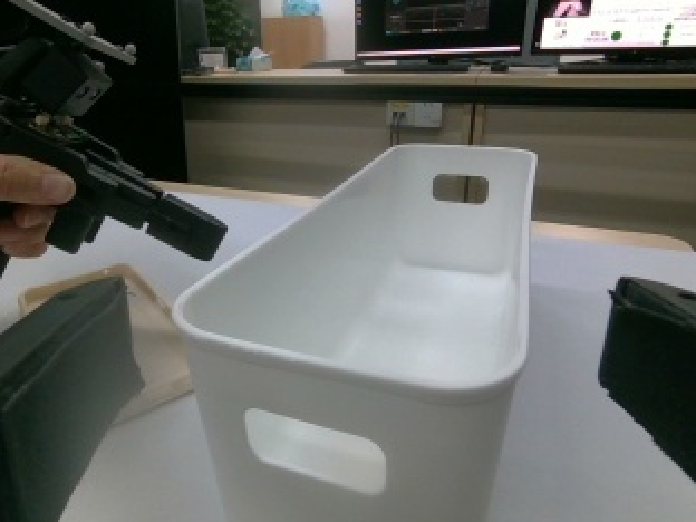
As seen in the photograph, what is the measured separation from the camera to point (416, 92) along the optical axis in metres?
1.163

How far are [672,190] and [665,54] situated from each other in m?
0.438

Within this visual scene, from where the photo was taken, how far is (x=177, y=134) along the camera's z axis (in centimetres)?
142.6

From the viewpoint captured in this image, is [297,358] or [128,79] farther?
[128,79]

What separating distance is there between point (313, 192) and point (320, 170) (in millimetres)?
89

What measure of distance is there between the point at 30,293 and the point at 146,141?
4.137 ft

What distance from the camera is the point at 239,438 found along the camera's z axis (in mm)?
143

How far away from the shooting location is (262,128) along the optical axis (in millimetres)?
1717

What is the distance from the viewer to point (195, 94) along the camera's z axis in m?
1.374

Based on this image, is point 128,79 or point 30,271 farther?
point 128,79

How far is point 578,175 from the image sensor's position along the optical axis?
4.777 ft

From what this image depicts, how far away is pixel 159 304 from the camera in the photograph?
33.5cm

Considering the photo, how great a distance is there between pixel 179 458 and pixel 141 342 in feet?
0.346

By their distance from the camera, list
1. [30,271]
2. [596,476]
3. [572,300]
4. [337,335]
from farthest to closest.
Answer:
[30,271], [572,300], [337,335], [596,476]

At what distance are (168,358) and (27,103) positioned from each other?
0.508 ft

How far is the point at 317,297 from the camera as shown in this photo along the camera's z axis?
0.247 meters

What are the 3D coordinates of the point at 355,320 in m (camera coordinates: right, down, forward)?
(0.004, 0.037, 0.304)

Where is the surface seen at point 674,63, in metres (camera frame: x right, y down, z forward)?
(0.953, -0.578, 1.466)

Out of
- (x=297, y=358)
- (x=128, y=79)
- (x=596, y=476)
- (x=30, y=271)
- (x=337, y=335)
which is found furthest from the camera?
(x=128, y=79)

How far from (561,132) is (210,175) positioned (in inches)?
48.63

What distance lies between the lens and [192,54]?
6.609 ft

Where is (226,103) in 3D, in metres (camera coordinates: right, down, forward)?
(-0.443, -0.570, 1.728)

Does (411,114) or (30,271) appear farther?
(411,114)
